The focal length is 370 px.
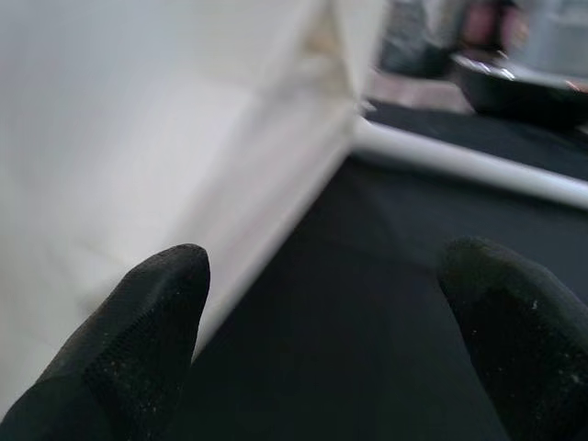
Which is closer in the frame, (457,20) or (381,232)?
(381,232)

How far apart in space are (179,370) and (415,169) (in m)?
0.444

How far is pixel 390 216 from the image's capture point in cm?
37.1

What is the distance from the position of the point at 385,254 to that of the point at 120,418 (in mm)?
275

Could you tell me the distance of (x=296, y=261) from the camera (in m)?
0.289

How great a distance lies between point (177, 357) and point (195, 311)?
0.012 meters

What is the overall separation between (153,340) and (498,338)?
6.7 cm

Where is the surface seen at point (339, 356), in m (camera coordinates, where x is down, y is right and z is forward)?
(0.083, 0.026, 0.222)

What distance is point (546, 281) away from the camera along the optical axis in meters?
0.070

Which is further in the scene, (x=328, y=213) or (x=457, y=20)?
(x=457, y=20)

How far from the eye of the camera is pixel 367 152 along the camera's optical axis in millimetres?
481

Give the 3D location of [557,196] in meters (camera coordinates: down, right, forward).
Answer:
(-0.025, 0.312, 0.446)

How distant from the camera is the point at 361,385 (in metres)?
0.206

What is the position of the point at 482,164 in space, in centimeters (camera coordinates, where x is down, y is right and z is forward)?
(-6.6, 23.9, 47.7)

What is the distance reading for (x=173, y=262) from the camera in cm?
8.5

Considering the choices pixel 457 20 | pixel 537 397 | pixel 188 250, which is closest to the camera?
pixel 537 397

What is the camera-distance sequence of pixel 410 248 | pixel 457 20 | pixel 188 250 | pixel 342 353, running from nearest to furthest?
1. pixel 188 250
2. pixel 342 353
3. pixel 410 248
4. pixel 457 20

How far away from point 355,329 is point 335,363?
31 mm

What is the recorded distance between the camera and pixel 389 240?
335mm

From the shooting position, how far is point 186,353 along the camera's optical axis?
0.270 feet

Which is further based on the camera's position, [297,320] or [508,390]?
[297,320]

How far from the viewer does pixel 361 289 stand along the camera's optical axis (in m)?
0.274

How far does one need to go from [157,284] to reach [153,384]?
19 millimetres
